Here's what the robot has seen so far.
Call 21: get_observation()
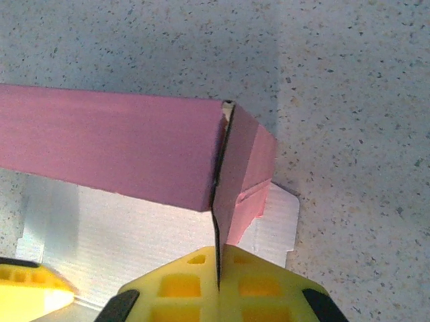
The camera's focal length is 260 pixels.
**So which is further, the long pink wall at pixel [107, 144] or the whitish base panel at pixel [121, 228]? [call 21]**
The whitish base panel

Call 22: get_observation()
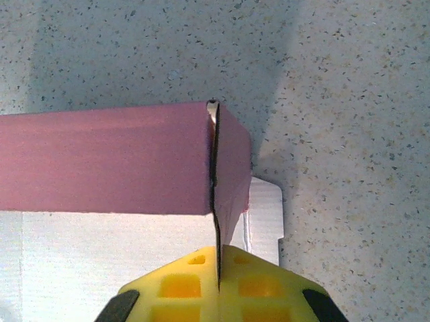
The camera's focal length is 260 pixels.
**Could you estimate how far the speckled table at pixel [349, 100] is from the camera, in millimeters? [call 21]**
Roughly 175 millimetres

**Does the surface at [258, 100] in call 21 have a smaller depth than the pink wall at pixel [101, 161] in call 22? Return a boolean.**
False

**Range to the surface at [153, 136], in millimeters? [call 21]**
Roughly 65 millimetres

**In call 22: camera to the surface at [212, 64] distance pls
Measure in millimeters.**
Roughly 198 millimetres

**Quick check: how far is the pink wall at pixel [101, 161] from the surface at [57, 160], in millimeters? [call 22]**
Roughly 13 millimetres

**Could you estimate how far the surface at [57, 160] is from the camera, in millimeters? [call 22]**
Roughly 68 millimetres

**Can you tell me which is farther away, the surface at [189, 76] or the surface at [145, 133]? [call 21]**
The surface at [189, 76]

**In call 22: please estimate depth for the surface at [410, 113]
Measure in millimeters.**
Roughly 173 millimetres

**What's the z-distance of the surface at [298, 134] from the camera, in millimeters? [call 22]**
Roughly 185 millimetres

